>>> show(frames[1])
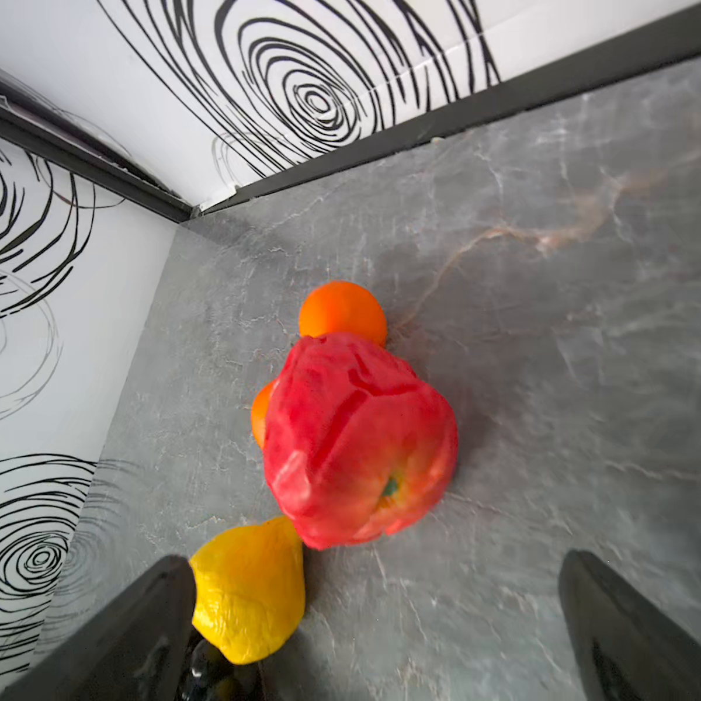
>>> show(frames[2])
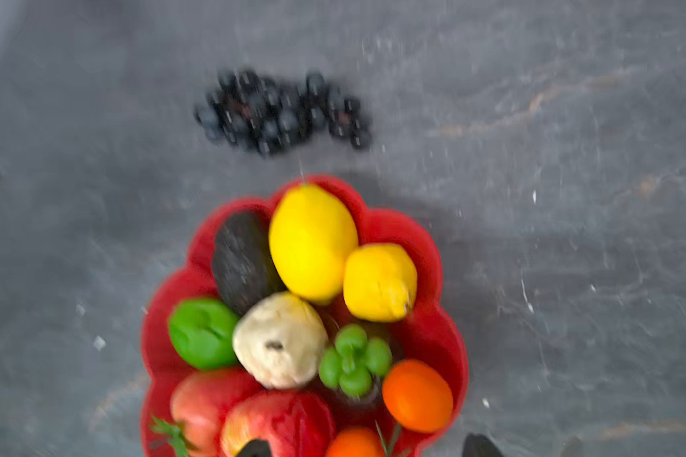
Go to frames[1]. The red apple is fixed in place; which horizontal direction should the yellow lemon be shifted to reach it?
Right
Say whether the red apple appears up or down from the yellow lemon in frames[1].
Up
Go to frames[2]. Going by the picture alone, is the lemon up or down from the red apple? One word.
Up
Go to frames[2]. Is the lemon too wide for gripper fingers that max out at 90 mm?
No
